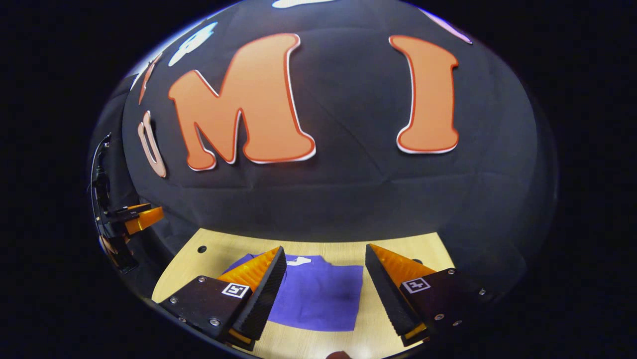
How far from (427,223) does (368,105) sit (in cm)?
45.0

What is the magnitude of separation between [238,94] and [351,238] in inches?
21.57

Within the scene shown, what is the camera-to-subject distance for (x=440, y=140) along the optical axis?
250mm

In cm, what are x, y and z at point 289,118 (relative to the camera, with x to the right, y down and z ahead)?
(-5.2, -12.7, 25.1)

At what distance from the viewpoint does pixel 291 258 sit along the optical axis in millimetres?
470

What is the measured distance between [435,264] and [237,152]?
2.169ft

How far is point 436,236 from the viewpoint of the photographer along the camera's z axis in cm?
45.7

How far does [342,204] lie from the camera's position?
0.38 metres

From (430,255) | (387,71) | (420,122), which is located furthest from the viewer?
(430,255)

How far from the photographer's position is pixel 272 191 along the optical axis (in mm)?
368

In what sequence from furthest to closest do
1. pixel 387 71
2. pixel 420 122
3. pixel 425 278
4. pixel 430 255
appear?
pixel 430 255
pixel 420 122
pixel 387 71
pixel 425 278

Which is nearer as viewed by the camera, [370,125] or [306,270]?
[370,125]

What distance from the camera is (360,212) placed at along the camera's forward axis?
40.1 cm

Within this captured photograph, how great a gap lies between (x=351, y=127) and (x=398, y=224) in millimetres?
356

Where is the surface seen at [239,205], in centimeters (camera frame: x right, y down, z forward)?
(-23.4, 6.9, 41.8)

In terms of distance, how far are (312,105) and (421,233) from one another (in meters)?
0.57

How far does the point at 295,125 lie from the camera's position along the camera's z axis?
0.26m

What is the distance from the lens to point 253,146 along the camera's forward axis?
0.28 m

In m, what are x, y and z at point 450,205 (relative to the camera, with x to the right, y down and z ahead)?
(0.400, 0.073, 0.364)

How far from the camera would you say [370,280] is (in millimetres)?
361

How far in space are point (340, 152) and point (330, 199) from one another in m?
0.14

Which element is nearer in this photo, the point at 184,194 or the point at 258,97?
the point at 258,97

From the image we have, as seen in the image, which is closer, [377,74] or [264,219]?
[377,74]
